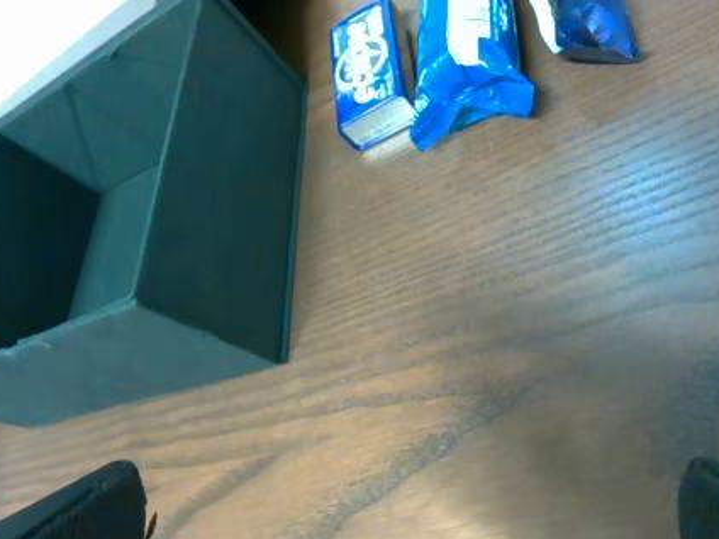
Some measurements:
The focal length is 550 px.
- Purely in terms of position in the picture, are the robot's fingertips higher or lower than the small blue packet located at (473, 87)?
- lower
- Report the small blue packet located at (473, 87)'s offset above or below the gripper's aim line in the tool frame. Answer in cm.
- up by 5.8 centimeters
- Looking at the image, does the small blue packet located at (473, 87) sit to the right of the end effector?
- yes
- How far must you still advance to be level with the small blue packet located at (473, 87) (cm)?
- approximately 17.0 centimeters
